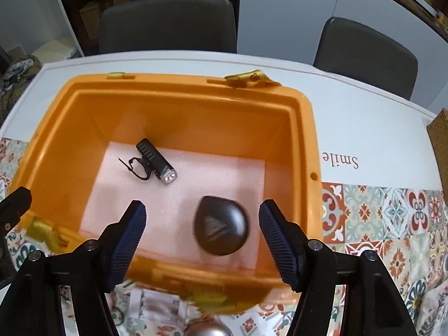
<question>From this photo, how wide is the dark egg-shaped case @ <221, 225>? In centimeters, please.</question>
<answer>5.8</answer>
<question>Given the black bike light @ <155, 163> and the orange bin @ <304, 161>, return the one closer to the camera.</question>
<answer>orange bin</answer>
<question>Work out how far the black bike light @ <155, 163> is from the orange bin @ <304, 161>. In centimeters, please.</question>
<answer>18.8</answer>
